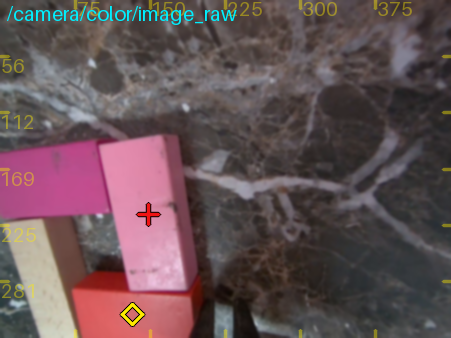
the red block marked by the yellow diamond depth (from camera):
0.095 meters
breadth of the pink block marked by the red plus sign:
0.031 meters
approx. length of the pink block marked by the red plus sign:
0.060 meters
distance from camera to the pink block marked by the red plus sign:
0.085 meters
